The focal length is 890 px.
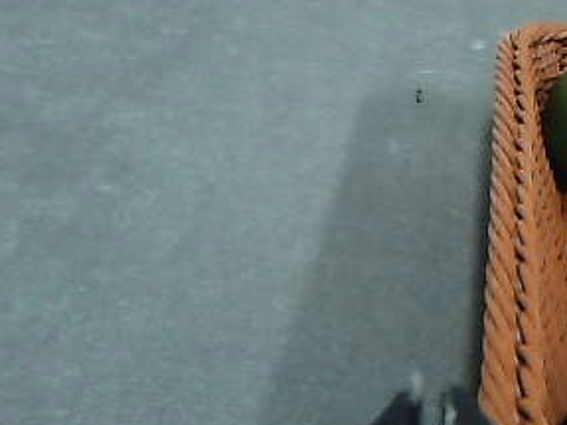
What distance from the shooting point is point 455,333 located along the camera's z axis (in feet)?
1.03

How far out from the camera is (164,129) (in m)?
0.42

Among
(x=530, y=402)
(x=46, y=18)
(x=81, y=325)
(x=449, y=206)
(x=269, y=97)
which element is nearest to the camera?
(x=530, y=402)

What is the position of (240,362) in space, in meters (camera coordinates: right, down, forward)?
(-0.014, 0.049, 0.300)

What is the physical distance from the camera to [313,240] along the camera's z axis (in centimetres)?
35.7

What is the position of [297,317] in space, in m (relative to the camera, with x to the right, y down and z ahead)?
(0.005, 0.037, 0.319)

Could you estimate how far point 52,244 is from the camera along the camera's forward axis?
0.35 meters

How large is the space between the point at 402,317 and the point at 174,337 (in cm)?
7.8

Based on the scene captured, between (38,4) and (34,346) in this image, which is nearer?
(34,346)

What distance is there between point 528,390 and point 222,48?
0.34 m

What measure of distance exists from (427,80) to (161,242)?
19.8 cm

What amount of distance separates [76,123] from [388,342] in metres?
0.19

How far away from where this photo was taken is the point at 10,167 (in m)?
0.39

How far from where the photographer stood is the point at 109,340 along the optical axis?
0.31m

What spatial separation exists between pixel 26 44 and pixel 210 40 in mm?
91

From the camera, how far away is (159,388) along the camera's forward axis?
0.950ft

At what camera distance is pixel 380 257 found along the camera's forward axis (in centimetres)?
34.9

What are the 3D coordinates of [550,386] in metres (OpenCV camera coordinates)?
(0.073, 0.049, 0.242)

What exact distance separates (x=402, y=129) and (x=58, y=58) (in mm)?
176

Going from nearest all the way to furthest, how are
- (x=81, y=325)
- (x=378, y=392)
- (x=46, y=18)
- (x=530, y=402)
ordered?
(x=530, y=402), (x=378, y=392), (x=81, y=325), (x=46, y=18)

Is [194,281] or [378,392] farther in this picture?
[194,281]

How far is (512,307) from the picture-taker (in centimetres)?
22.5

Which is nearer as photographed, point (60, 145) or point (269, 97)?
point (60, 145)
